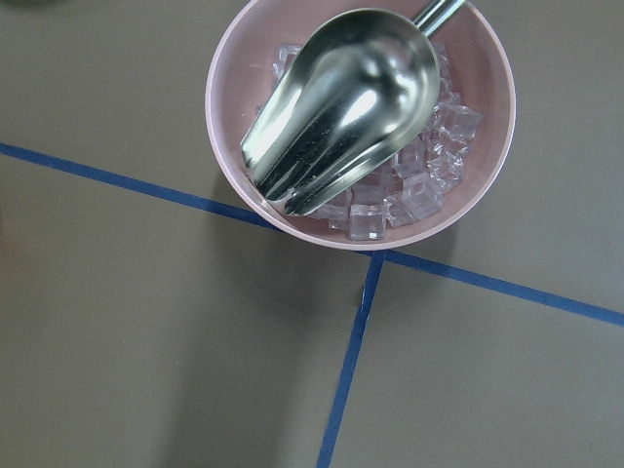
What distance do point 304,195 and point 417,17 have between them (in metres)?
0.142

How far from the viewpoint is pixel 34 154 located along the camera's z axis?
1.277 ft

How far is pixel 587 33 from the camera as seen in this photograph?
396 millimetres

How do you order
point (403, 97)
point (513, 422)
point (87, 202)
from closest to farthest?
point (403, 97)
point (513, 422)
point (87, 202)

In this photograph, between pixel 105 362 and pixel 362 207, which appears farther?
pixel 105 362

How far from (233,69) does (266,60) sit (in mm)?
39

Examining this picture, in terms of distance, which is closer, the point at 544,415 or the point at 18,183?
the point at 544,415

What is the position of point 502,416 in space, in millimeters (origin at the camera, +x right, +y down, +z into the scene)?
(146, 142, 348)

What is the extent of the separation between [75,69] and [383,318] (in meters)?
0.345

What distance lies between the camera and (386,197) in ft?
1.078

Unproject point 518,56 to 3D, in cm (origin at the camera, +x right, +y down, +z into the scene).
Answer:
(17.9, -15.5, 39.4)

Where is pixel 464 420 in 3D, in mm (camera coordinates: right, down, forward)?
(117, 145, 348)

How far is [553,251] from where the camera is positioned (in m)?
0.367

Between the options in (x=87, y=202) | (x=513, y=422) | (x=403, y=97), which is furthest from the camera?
(x=87, y=202)

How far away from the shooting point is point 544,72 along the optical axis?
1.283ft

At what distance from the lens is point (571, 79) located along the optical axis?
390mm

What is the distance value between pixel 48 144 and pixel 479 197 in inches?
13.97

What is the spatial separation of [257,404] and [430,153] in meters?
0.233

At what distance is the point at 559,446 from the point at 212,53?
1.411ft

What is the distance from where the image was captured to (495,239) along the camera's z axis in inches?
14.55

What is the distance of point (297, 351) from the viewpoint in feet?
1.177

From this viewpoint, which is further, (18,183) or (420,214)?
(18,183)

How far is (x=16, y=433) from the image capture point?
13.88 inches
